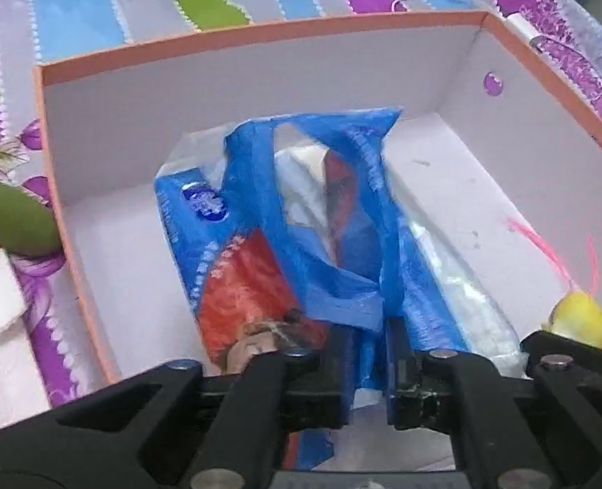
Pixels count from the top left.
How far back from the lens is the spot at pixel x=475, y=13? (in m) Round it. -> Approximately 0.37 meters.
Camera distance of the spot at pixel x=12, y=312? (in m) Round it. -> Around 0.26 meters.
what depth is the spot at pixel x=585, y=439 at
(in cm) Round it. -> Around 6 centimeters.
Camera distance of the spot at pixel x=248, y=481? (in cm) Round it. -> The camera is 6 centimeters from the spot at pixel x=248, y=481.
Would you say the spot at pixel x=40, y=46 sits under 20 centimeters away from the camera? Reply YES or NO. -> NO
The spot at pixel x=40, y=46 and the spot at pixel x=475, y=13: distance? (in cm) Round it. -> About 37 centimeters.
